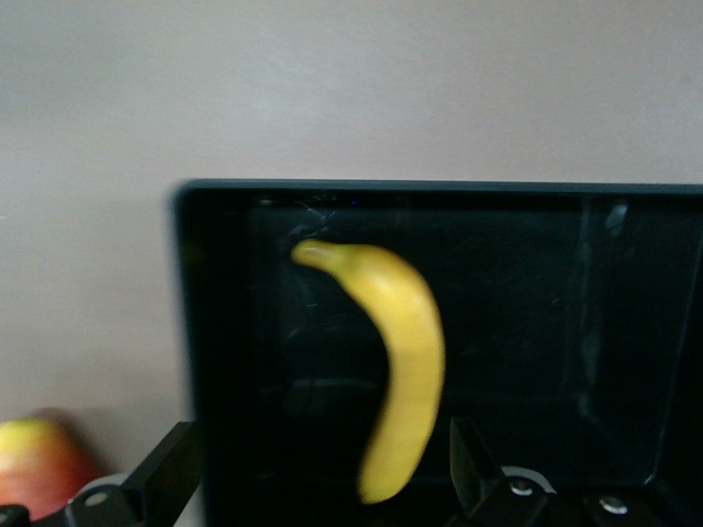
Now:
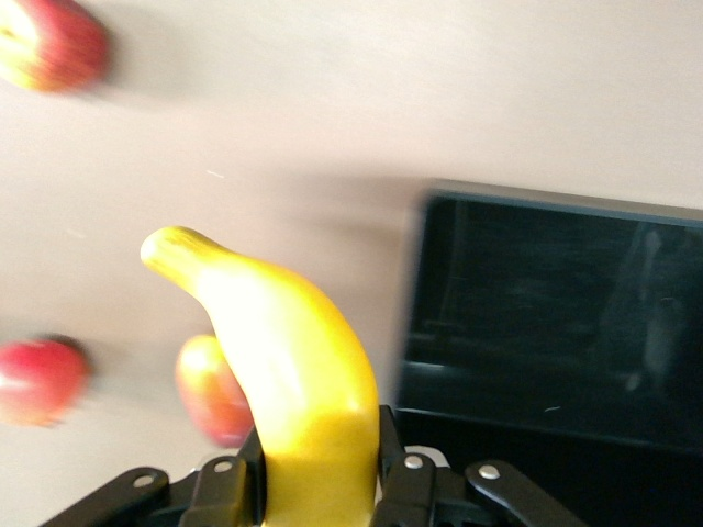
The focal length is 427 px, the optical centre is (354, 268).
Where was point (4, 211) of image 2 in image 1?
out of view
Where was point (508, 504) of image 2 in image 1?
on the gripper
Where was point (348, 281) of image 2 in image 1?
hidden
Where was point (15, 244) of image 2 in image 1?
out of view
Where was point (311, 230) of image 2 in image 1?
[134, 273]
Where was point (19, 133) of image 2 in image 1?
out of view
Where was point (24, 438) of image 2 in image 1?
out of view
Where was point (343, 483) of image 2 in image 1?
out of view
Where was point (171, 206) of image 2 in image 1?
out of view
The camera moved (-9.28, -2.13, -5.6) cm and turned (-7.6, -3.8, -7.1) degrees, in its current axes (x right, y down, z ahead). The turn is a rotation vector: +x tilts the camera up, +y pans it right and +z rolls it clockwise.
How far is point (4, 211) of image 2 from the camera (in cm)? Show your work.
Match in image 1: out of view, so can't triangulate
Depth by eye ≈ 37.7 cm
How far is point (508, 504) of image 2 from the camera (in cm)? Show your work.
Match in image 1: it moves with the camera, so can't triangulate
Depth by eye ≈ 9.6 cm
